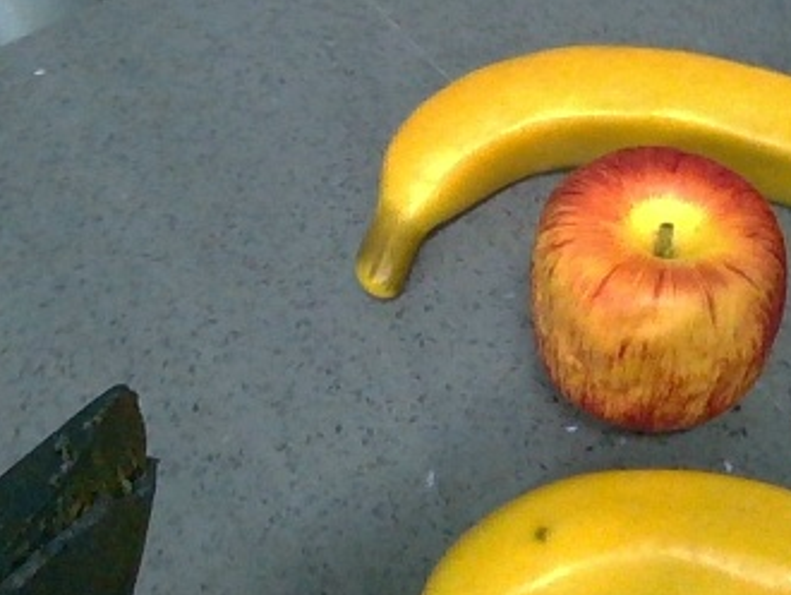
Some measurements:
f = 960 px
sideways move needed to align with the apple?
4.4 cm to the right
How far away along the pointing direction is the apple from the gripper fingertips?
10.9 cm
